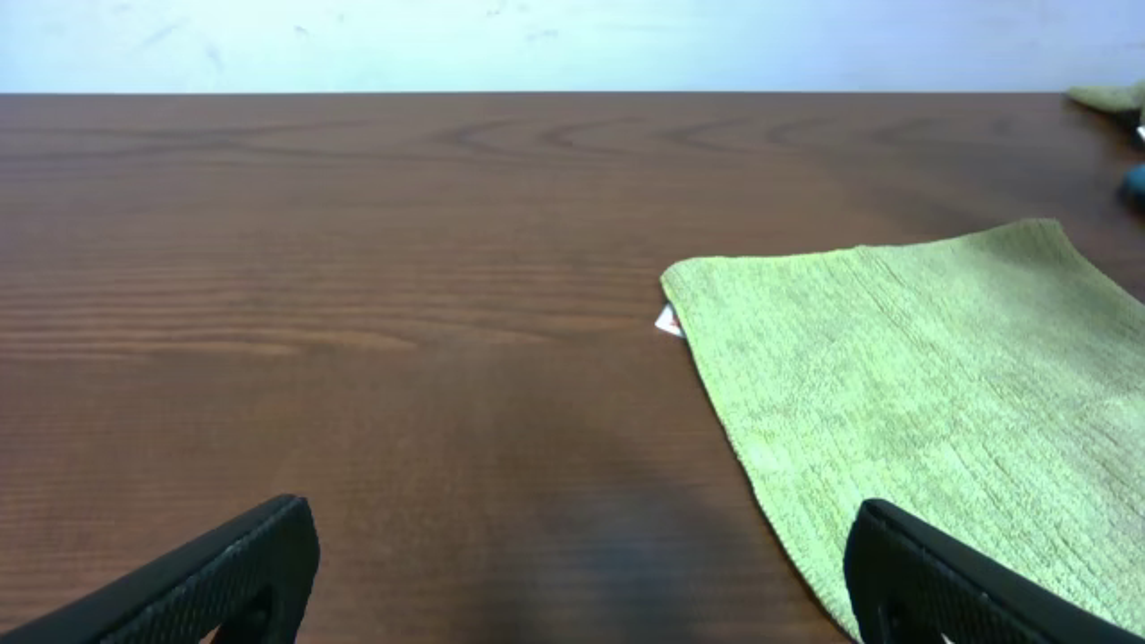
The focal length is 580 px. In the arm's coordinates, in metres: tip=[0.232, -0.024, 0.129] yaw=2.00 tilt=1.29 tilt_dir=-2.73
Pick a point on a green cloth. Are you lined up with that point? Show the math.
Green cloth: pixel (924, 369)
Going straight down, the gripper lands: below the picture
Error right in the picture ≈ 0.201 m
Error up in the picture ≈ 0.173 m
Picture right, in the arm's axes = (cos(yaw), sin(yaw)) = (cos(2.00), sin(2.00)) = (-0.416, 0.909)
Picture up, in the arm's axes = (-sin(yaw), cos(yaw)) = (-0.909, -0.416)
Move = error right × picture right + error up × picture up = 0.201 × (-0.416, 0.909) + 0.173 × (-0.909, -0.416) = (-0.241, 0.111) m
Goal = tip + move = (0.232, -0.024) + (-0.241, 0.111) = (-0.009, 0.087) m
Distance to move = √((-0.241)² + 0.111²) = 0.265 m
Lined up (within 0.02 m)? 0.265 ≥ 0.02, so no
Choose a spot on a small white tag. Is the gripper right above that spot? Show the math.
Small white tag: pixel (666, 322)
Going straight down, the gripper lands: below the picture
Error right in the picture ≈ 0.060 m
Error up in the picture ≈ 0.205 m
Picture right, in the arm's axes = (cos(yaw), sin(yaw)) = (cos(2.00), sin(2.00)) = (-0.416, 0.909)
Picture up, in the arm's axes = (-sin(yaw), cos(yaw)) = (-0.909, -0.416)
Move = error right × picture right + error up × picture up = 0.060 × (-0.416, 0.909) + 0.205 × (-0.909, -0.416) = (-0.211, -0.031) m
Goal = tip + move = (0.232, -0.024) + (-0.211, -0.031) = (0.021, -0.055) m
Distance to move = √((-0.211)² + (-0.031)²) = 0.213 m
Lined up (within 0.02 m)? 0.213 ≥ 0.02, so no
